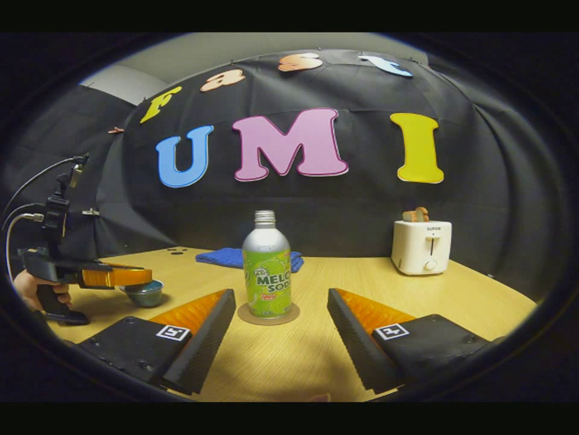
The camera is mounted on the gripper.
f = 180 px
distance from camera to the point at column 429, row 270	13.0 in
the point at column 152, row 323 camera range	2.3 in
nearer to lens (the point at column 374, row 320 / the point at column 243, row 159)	the point at column 374, row 320
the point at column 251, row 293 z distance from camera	9.1 in
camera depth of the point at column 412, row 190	19.3 in
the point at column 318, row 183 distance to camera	22.0 in
